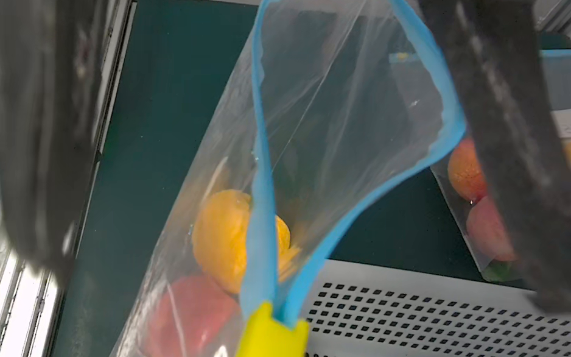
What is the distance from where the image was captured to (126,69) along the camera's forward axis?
1.797 feet

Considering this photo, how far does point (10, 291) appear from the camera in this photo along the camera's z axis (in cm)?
36.5

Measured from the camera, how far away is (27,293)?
36.8 cm

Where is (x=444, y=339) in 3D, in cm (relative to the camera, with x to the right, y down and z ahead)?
(13.7, 13.5, 42.7)

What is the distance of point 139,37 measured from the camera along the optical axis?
0.585 metres

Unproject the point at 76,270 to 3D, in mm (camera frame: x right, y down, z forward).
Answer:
(-219, 91, 398)

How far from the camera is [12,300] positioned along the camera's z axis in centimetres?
36.5

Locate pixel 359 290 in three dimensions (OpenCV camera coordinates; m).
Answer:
(0.056, 0.085, 0.370)

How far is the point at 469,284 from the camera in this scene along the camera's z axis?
0.384 metres

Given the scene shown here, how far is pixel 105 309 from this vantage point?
0.391 metres

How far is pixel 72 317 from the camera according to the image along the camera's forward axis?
0.376 meters

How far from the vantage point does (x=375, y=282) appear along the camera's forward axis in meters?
0.367
